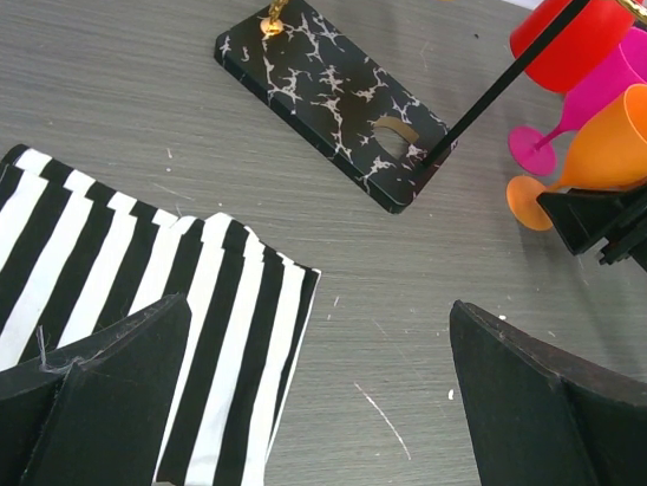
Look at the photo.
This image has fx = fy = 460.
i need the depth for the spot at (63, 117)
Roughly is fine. About 16 in.
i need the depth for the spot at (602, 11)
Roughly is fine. About 15 in.
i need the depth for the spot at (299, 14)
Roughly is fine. About 21 in.
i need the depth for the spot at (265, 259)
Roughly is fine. About 16 in.
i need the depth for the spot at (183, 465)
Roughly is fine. About 12 in.
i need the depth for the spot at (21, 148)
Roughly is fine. About 15 in.
